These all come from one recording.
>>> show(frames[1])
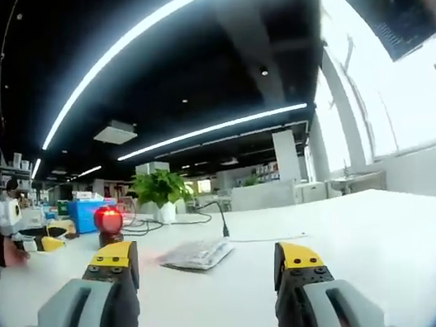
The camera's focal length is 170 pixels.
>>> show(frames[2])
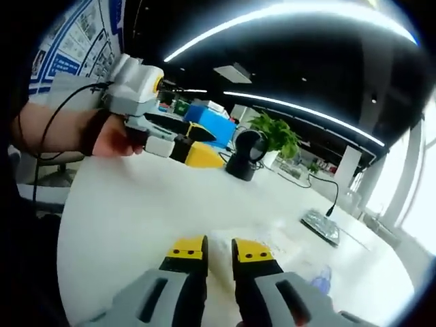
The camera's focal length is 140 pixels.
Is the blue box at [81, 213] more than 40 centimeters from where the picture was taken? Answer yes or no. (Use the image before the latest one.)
yes
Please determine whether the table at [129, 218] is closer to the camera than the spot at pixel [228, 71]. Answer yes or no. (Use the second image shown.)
yes
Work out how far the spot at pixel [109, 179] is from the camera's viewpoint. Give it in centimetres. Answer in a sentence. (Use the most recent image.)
Measured from the camera, the spot at pixel [109, 179] is 13.9 centimeters away.
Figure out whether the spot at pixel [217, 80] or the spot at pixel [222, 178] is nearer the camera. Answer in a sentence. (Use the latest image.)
Comparing the spot at pixel [222, 178] with the spot at pixel [217, 80], the nearer to the camera is the spot at pixel [222, 178].
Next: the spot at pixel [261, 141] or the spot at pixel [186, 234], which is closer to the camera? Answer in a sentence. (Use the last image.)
For the spot at pixel [261, 141] versus the spot at pixel [186, 234], closer to the camera is the spot at pixel [186, 234].
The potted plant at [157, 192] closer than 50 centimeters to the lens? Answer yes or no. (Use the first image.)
no
